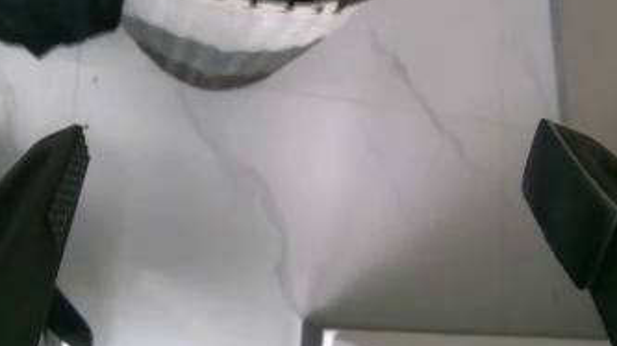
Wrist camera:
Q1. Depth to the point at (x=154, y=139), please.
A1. About 96.3 cm.

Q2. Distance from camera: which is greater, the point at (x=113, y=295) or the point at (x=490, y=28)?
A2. The point at (x=490, y=28).

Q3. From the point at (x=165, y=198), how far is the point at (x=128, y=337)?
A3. About 22.3 cm.

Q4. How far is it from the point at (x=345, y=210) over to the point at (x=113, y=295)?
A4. About 41.6 cm.

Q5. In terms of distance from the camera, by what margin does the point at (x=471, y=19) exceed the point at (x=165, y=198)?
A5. About 24.6 cm.

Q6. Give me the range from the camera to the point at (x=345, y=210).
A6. About 107.6 cm.

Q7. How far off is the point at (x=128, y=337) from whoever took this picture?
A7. About 92.6 cm.

